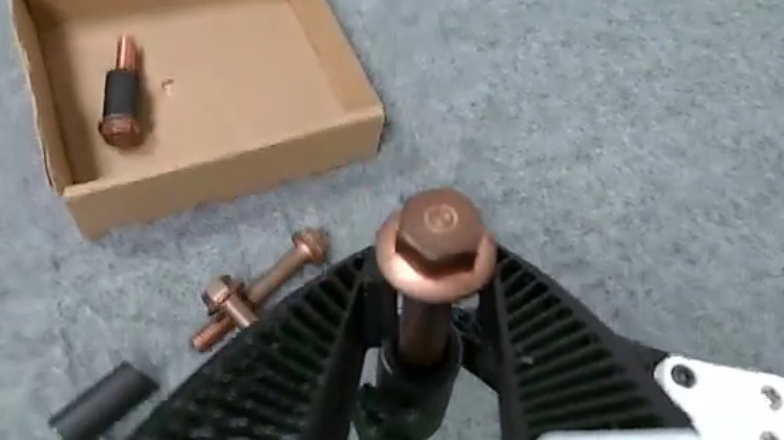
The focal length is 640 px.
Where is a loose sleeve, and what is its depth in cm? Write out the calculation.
Pixel: (100, 403)
Edge pixels: (89, 387), (116, 420)
Span in pixels = √((116 - 89)² + (420 - 387)²) = 43 px
Real span ≈ 1.8 cm
Distance from the camera = focal length · real span / span in pixels = 640 · 1.8 / 43 = 26.8 cm
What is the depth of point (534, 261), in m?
0.353
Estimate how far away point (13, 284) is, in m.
0.313
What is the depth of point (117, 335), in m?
0.304
